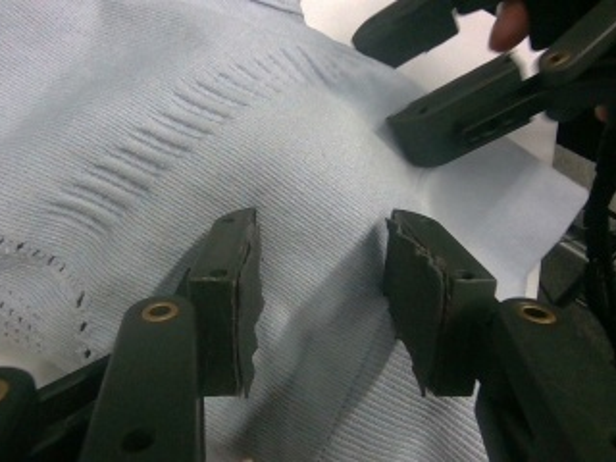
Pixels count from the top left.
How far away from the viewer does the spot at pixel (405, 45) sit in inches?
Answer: That's 7.1 in.
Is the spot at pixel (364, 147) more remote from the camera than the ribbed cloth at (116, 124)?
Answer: yes
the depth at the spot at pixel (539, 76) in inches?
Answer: That's 4.8 in.
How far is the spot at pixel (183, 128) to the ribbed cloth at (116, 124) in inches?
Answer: That's roughly 0.7 in.
